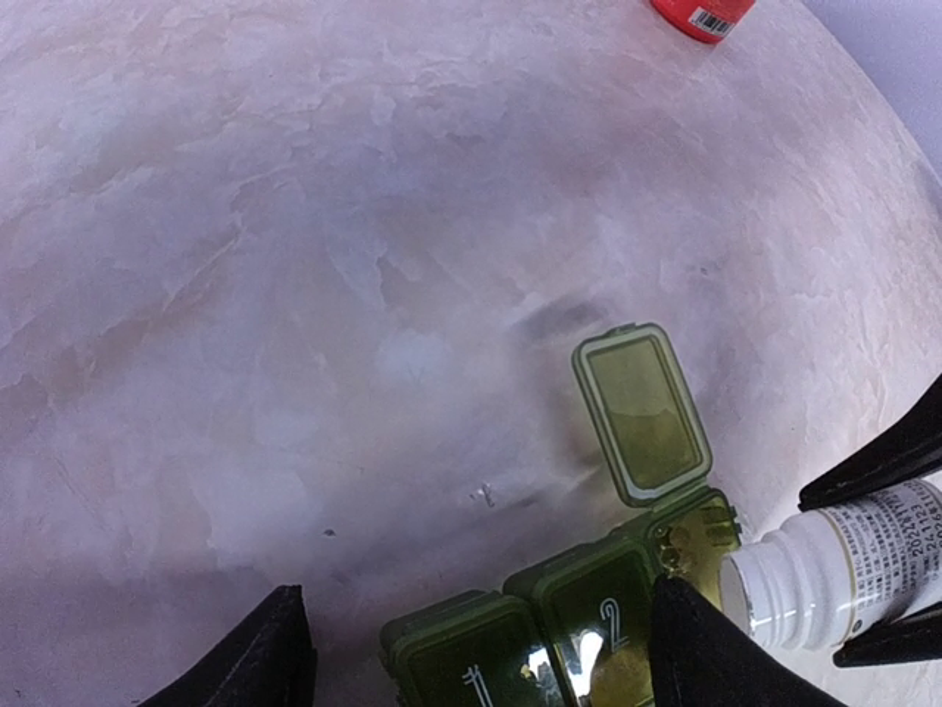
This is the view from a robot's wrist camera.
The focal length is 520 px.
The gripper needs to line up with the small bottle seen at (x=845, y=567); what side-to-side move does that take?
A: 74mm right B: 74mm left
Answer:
A
